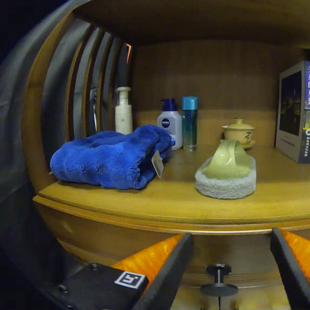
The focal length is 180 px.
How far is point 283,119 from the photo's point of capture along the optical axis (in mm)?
339

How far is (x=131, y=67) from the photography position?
1.592 ft

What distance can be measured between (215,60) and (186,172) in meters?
0.374

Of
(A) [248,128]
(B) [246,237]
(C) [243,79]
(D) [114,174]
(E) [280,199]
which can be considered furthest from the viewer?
(C) [243,79]

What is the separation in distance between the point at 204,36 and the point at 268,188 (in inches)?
19.22

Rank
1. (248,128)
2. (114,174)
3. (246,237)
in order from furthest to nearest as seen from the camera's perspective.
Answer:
(248,128), (114,174), (246,237)

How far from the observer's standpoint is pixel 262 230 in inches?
4.59

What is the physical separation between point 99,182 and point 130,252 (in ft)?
0.364

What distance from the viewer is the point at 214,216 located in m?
0.149

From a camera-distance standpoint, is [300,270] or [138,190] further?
[138,190]

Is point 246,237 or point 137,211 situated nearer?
point 246,237

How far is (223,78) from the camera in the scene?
0.418m

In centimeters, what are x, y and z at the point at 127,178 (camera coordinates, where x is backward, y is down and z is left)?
(-20.8, 3.0, 3.4)

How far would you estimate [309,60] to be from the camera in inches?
11.80

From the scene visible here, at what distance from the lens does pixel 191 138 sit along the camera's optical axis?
0.420 m

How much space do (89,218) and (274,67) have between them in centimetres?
55.7

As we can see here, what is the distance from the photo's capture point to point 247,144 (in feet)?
1.216

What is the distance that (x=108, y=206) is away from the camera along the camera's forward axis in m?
0.195

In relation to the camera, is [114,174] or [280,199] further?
[114,174]

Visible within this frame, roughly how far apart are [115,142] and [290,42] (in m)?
0.532

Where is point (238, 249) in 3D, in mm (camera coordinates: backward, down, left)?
(-126, 99, -67)

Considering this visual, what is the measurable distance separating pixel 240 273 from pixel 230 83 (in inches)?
19.01

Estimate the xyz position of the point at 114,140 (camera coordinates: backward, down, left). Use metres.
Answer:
(-0.301, -0.028, 0.073)
